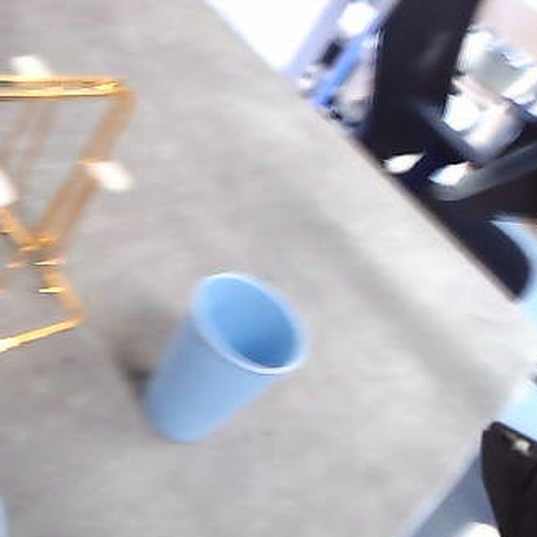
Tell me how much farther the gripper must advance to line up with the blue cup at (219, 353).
About 281mm.
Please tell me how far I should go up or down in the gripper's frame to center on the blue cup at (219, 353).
109mm down.
